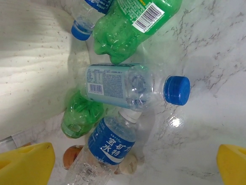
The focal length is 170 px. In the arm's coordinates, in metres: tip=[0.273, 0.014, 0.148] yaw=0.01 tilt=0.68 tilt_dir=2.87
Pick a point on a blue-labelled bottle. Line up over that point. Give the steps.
Blue-labelled bottle: at (112, 143)
Spot straight below the gripper: (206, 95)
Error right in the image ≈ -0.101 m
Error up in the image ≈ -0.074 m
Image right, in the arm's axes = (cos(yaw), sin(yaw)) = (cos(0.01), sin(0.01)) = (1.000, 0.010)
Image up, in the arm's axes = (-sin(yaw), cos(yaw)) = (-0.010, 1.000)
Move = error right × image right + error up × image up = -0.101 × (1.000, 0.010) + (-0.074) × (-0.010, 1.000) = (-0.100, -0.075) m
New position = tip + move = (0.273, 0.014) + (-0.100, -0.075) = (0.173, -0.061) m
Length of the move = √((-0.100)² + (-0.075)²) = 0.125 m
Already lined up (within 0.02 m)? 0.125 ≥ 0.02, so no
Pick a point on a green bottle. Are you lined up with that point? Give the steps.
Green bottle: at (139, 14)
Spot straight below the gripper: (206, 95)
Error right in the image ≈ -0.056 m
Error up in the image ≈ 0.088 m
Image right, in the arm's axes = (cos(yaw), sin(yaw)) = (cos(0.01), sin(0.01)) = (1.000, 0.010)
Image up, in the arm's axes = (-sin(yaw), cos(yaw)) = (-0.010, 1.000)
Move = error right × image right + error up × image up = -0.056 × (1.000, 0.010) + 0.088 × (-0.010, 1.000) = (-0.057, 0.087) m
New position = tip + move = (0.273, 0.014) + (-0.057, 0.087) = (0.216, 0.101) m
Length of the move = √((-0.057)² + 0.087²) = 0.104 m
Lined up (within 0.02 m)? 0.104 ≥ 0.02, so no
